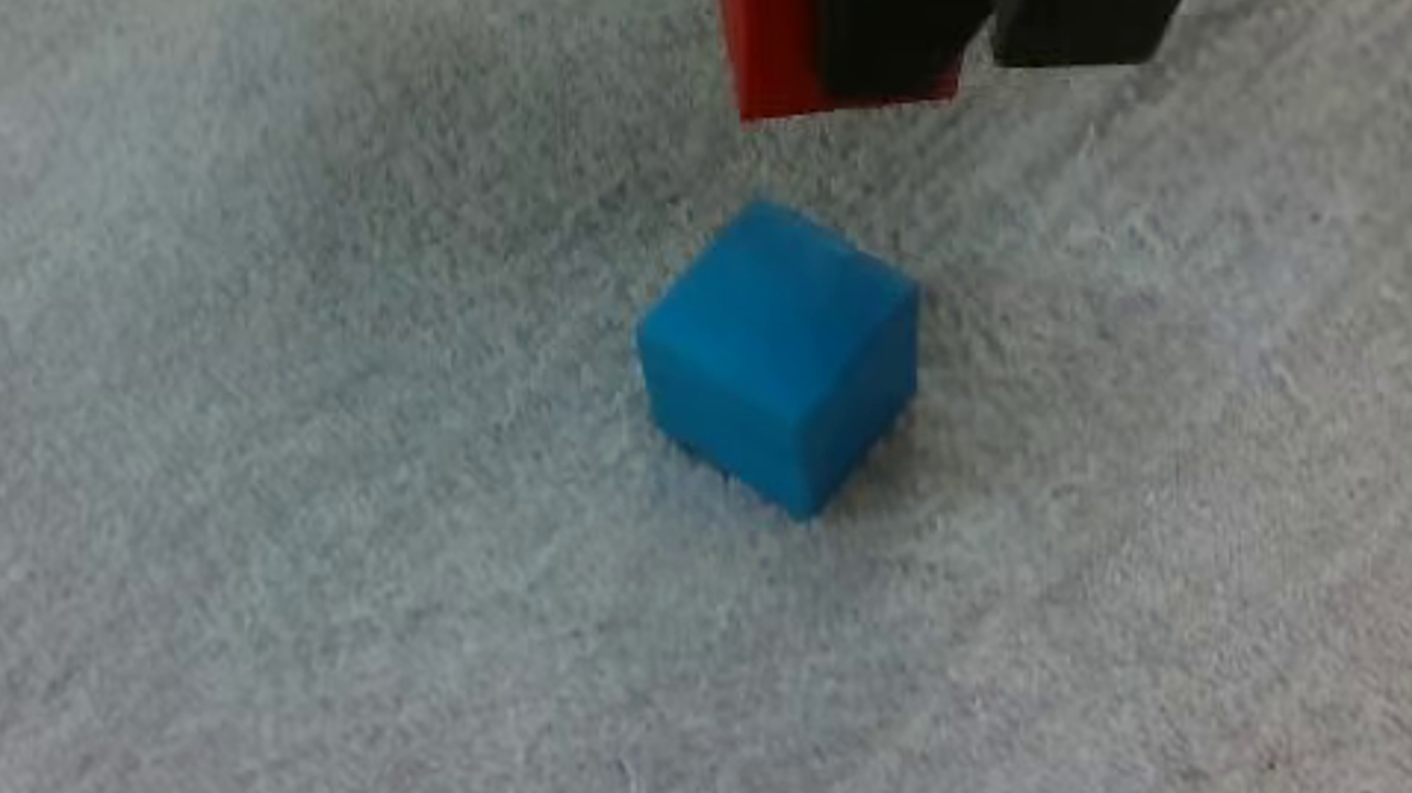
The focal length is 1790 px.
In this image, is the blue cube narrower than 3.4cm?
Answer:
no
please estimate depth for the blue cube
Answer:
35.0cm
